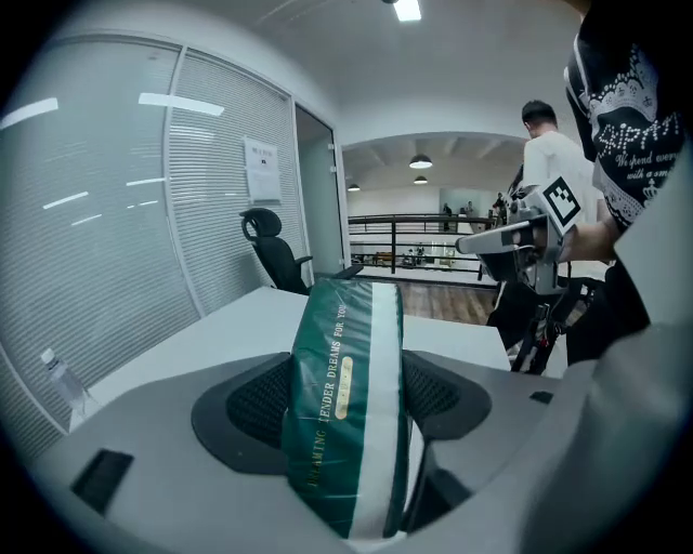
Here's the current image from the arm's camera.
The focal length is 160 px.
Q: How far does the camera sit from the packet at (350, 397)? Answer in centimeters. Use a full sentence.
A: The packet at (350, 397) has a depth from the camera of 7.0 centimeters.
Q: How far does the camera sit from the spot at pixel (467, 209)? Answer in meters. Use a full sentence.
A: From the lens, the spot at pixel (467, 209) is about 3.565 meters away.
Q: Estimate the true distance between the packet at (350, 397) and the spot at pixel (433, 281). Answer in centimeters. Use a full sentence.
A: From the packet at (350, 397) to the spot at pixel (433, 281) it is 259.6 centimeters.
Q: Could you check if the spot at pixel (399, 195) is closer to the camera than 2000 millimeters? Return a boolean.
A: false
